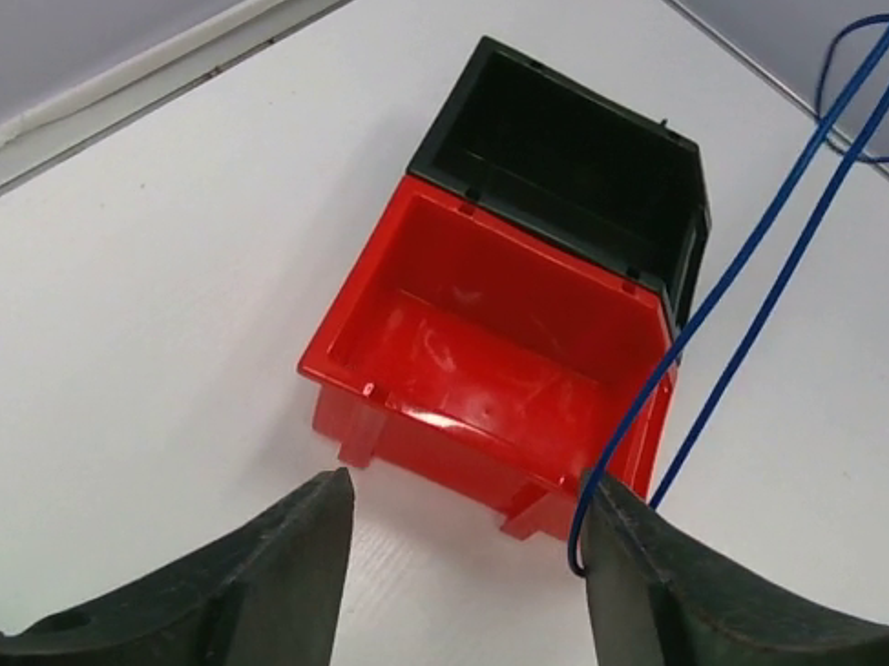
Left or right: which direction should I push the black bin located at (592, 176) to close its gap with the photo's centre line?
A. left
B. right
A
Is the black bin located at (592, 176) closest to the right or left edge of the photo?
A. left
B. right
B
